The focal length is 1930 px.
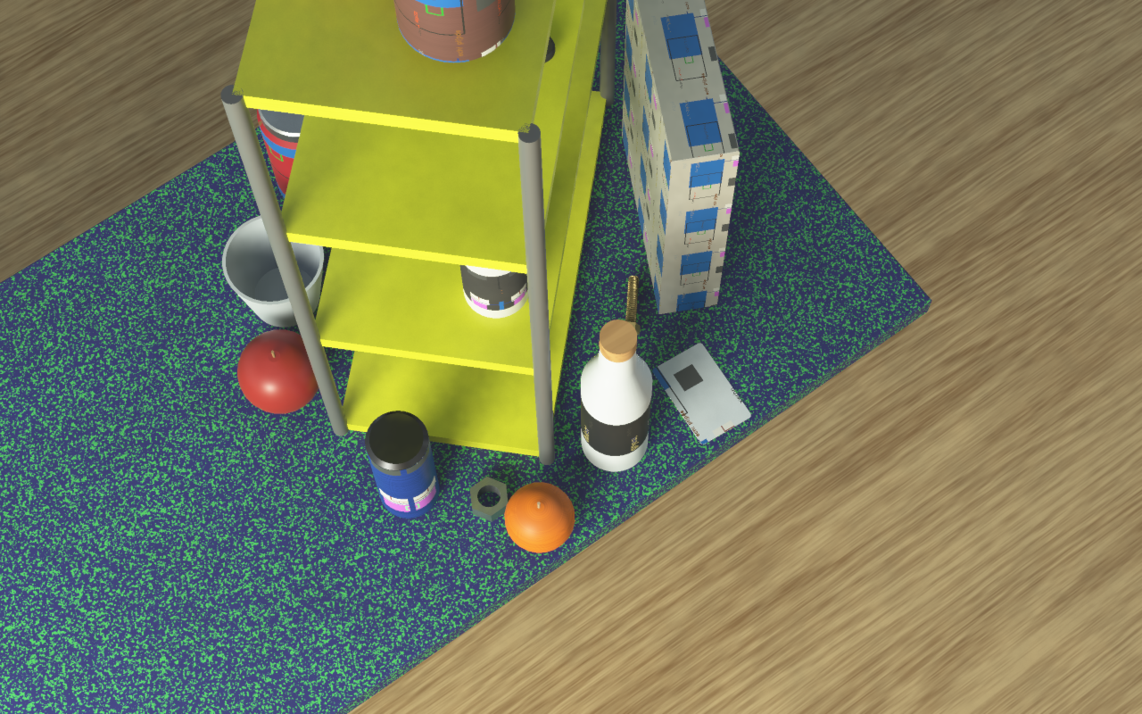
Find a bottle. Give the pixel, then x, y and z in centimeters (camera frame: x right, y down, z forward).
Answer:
(616, 401), at (3.7, 3.6, 158.5)

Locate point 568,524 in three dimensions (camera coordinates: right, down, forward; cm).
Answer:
(-0.2, 14.4, 166.2)

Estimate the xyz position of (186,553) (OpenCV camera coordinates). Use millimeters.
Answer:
(-339, 173, 1698)

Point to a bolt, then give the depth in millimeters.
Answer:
(633, 302), 1777 millimeters

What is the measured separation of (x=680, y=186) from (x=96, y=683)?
2.149ft

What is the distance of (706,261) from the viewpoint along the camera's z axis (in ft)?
5.564

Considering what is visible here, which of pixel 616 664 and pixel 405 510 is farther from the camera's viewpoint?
pixel 616 664

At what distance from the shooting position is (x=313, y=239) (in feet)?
4.544

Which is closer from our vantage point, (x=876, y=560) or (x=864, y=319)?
(x=864, y=319)

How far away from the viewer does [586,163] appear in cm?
183.3

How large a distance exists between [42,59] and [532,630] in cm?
108.5

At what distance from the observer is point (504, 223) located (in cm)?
138.3

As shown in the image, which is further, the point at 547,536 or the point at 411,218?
the point at 547,536

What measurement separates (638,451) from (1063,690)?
0.912 meters

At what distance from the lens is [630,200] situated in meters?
1.832

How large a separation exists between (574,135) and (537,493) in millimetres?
309

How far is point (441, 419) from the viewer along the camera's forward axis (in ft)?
5.679

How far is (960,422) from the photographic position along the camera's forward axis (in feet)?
8.190

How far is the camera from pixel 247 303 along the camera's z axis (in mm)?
1727
